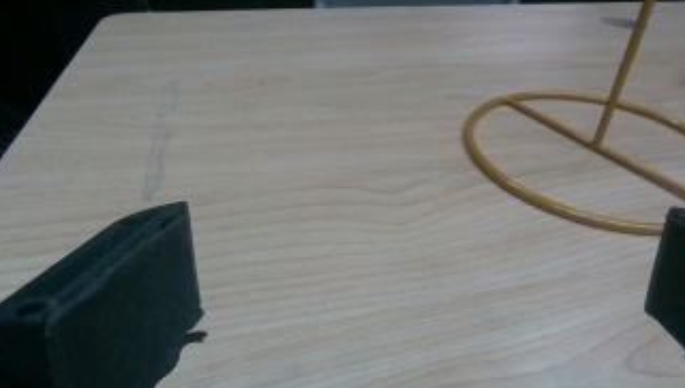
Estimate how far from the lens the point at column 168, row 163 is. 0.264 meters.
I need to know if the point at column 596, row 271 is closer than 0.1 meters to the camera. Nope.
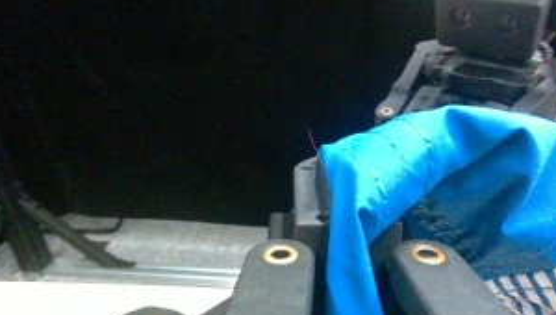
Estimate how far from the lens the cloth at pixel column 456, row 186 is. 0.096 meters.
I need to know if the point at column 191, row 176 is closer than 2.6 meters to the camera. Yep.
